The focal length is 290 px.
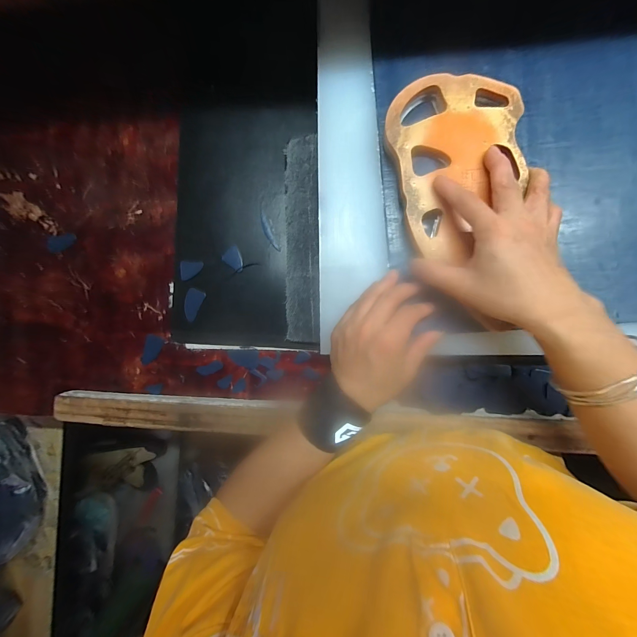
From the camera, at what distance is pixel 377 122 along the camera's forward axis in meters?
0.30

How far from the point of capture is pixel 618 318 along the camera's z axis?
267 millimetres

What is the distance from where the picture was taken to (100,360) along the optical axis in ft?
1.26

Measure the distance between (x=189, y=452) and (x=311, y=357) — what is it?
102.7 centimetres

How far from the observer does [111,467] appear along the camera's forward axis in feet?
2.97

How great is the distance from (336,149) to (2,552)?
939 millimetres

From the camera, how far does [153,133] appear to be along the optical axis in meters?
0.37

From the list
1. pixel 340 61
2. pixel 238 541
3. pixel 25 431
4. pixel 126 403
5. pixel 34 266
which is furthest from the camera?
pixel 25 431

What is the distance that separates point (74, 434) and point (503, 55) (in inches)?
37.33

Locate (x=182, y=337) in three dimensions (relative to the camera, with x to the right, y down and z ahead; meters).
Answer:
(-0.173, 0.024, 0.371)

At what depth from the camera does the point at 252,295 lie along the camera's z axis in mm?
355

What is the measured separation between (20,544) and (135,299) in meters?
0.66

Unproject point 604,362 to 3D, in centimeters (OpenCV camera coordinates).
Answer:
(19.5, 3.0, 19.8)

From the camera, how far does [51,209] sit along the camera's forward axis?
1.271 ft

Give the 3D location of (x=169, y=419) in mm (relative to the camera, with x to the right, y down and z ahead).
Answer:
(-180, 122, 351)

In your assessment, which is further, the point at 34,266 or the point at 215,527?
the point at 34,266

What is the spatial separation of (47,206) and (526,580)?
59.3 centimetres

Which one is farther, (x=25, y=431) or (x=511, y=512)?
(x=25, y=431)

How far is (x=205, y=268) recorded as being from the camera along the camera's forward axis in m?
0.35

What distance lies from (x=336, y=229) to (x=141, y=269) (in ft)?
0.86

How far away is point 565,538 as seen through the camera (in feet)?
0.51

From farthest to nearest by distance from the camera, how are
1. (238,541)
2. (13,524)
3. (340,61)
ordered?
(13,524)
(340,61)
(238,541)

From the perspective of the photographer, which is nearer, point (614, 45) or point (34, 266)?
point (614, 45)
